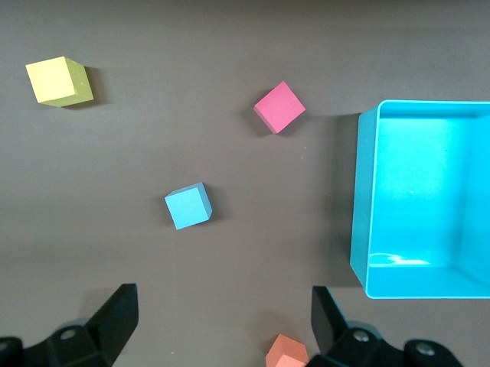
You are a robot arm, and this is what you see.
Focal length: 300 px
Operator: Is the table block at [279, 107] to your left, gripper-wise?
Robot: No.
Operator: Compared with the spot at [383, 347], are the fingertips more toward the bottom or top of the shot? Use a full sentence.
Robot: The fingertips are nearer the top of the shot than the spot at [383, 347].
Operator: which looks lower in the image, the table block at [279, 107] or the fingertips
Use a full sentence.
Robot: The fingertips are lower in the image.
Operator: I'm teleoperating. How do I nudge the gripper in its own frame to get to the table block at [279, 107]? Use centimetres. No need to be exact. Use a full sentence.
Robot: The gripper should go 7 centimetres right, 15 centimetres up and 33 centimetres forward.
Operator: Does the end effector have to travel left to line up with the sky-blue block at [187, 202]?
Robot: Yes.
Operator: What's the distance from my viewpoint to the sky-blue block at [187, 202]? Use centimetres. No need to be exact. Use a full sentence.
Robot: The distance between the camera and the sky-blue block at [187, 202] comes out to 49 centimetres.
